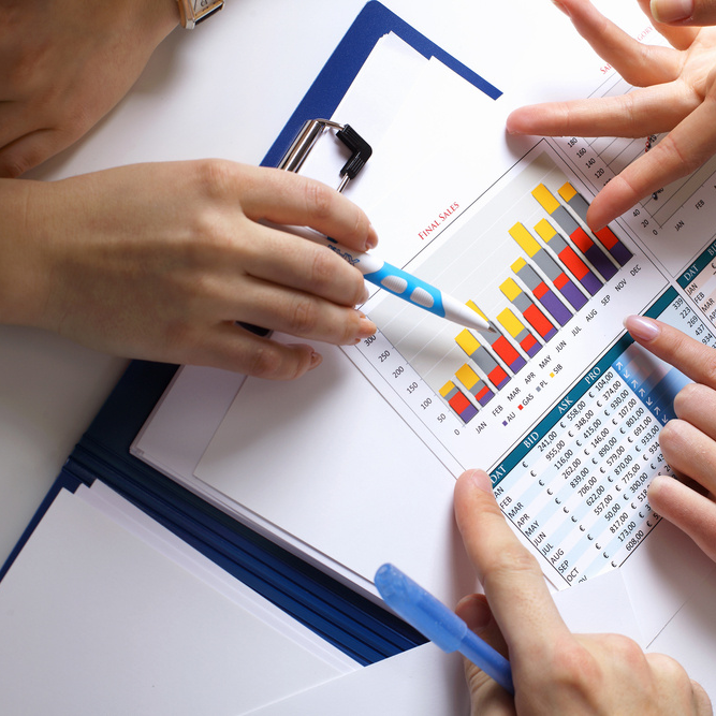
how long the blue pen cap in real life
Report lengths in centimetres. 5.0 cm
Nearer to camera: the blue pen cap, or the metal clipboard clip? the blue pen cap
